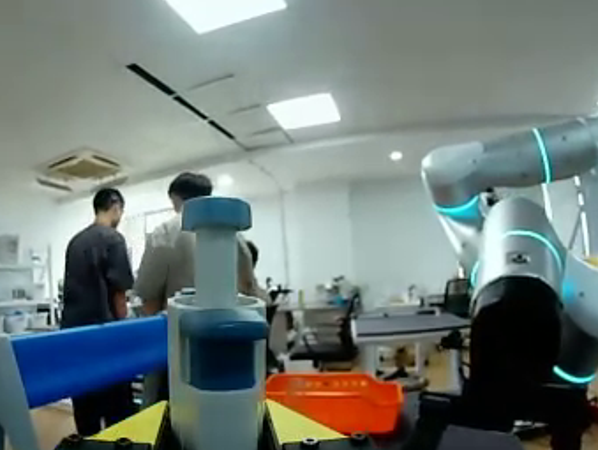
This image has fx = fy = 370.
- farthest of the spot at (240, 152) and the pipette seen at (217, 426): spot at (240, 152)
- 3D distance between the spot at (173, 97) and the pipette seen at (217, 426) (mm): 3169
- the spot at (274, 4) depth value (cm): 191.6
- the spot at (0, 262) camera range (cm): 362.5
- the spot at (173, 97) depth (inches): 113.0
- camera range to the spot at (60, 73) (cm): 214.7
